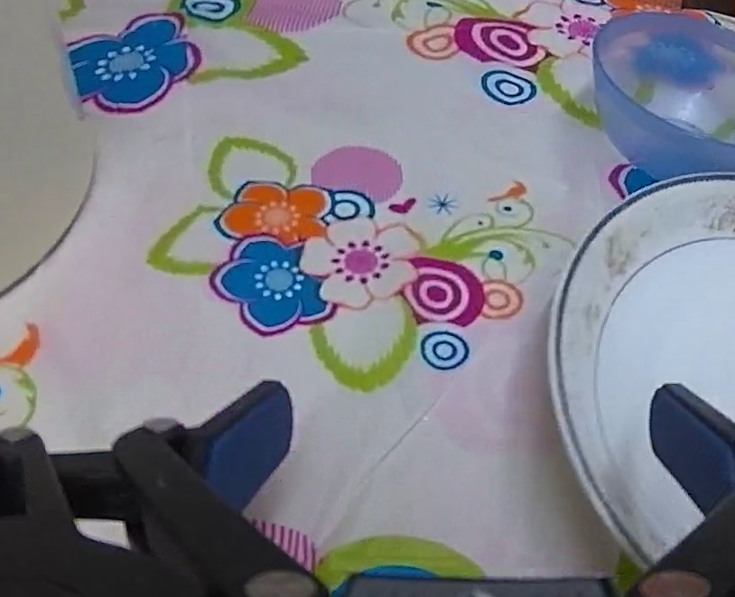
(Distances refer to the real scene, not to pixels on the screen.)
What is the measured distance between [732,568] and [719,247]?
18.7 cm

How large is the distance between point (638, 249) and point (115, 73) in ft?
0.840

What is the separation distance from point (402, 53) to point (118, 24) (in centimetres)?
16.2

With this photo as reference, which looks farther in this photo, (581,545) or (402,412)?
(402,412)

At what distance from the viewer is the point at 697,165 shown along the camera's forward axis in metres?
0.226

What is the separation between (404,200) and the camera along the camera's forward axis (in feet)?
0.829

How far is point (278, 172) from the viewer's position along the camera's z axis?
0.263 m

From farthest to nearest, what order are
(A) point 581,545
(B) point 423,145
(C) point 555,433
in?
1. (B) point 423,145
2. (C) point 555,433
3. (A) point 581,545

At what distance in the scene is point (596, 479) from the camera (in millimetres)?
150

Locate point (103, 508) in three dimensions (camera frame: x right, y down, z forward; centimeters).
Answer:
(-4.2, 3.3, 9.6)

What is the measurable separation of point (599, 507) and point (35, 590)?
123 mm

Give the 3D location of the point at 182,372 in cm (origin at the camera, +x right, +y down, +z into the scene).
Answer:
(-5.9, 2.4, 20.7)

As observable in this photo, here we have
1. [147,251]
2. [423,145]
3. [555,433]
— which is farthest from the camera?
[423,145]

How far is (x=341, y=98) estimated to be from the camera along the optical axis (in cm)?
29.2

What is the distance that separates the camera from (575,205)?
25.2 cm

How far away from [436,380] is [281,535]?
68 mm

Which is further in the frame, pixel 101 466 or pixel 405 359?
pixel 405 359

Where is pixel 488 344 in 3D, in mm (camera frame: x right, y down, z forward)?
(39, 15, 214)

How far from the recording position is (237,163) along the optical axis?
266mm

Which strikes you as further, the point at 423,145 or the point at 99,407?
the point at 423,145

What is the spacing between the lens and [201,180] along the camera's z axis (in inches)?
10.23

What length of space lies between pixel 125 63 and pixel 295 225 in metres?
0.149

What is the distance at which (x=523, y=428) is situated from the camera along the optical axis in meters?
0.195
